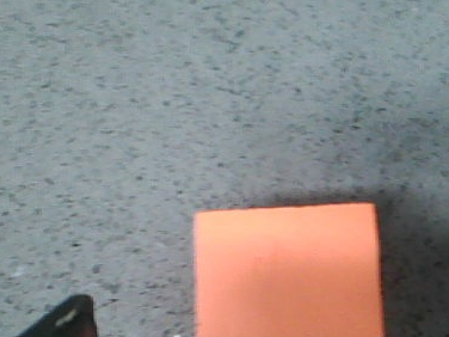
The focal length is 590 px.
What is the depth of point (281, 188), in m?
0.257
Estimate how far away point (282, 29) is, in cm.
27.8
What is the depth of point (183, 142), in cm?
26.2
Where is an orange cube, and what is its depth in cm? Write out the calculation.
Position in the image: (289, 324)
Edges: (196, 312), (382, 302)
Size in pixels = sqrt((382 - 196)^2 + (312 - 302)^2) = 186 px
Real size ≈ 5.8 cm
Depth = focal length * real size / size in pixels = 590 * 5.8 / 186 = 18.4 cm
